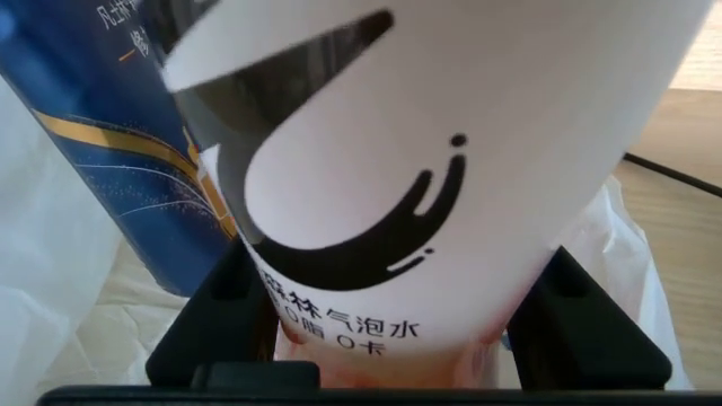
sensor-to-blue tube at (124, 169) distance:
11cm.
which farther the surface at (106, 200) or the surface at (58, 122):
The surface at (106, 200).
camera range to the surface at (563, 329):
7cm.
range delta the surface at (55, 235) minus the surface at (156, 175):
4cm.
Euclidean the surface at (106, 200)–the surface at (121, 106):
3cm.
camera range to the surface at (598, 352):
7cm.
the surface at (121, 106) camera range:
10cm.
